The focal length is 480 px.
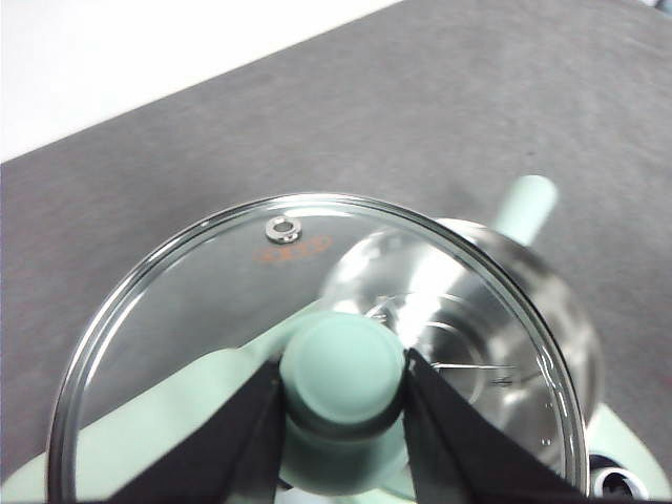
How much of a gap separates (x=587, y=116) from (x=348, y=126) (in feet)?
0.94

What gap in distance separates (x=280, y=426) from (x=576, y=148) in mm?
530

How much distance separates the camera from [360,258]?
0.576ft

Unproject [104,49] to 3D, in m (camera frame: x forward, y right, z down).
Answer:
(0.441, -0.220, -0.187)

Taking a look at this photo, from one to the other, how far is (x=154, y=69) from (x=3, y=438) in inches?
14.13

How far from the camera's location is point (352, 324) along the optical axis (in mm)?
114

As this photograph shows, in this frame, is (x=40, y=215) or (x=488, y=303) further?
(x=40, y=215)

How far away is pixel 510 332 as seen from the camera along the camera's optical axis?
0.16m

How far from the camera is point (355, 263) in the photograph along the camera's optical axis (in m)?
0.17

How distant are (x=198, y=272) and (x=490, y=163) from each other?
1.382 ft

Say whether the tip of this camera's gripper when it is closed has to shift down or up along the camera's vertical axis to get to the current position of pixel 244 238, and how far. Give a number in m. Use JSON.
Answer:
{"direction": "up", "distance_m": 0.035}

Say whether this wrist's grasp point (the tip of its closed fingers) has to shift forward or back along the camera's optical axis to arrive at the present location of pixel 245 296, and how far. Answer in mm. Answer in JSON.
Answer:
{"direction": "forward", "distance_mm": 44}

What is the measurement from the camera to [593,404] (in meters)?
0.25

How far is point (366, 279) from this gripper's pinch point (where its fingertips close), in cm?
5.5

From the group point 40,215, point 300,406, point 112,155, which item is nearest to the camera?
point 300,406

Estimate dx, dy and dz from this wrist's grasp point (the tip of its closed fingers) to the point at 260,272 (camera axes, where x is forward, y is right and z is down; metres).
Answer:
(0.046, -0.031, -0.023)

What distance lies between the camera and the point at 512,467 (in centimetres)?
7.2

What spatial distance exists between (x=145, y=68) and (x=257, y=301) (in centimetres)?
41.1

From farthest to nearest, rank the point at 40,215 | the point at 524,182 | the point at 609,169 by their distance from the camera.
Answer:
the point at 609,169, the point at 40,215, the point at 524,182

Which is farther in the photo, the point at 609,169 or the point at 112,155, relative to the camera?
the point at 609,169

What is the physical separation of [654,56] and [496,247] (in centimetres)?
52.1

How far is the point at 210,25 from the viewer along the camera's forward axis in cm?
49.4

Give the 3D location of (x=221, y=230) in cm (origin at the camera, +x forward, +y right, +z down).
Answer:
(16.8, -4.3, -0.8)

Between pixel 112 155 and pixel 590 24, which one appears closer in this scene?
pixel 112 155

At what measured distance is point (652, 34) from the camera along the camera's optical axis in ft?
2.16

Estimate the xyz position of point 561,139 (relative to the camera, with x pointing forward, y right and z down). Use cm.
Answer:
(54.2, 24.6, -12.8)

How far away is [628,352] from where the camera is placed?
419 mm
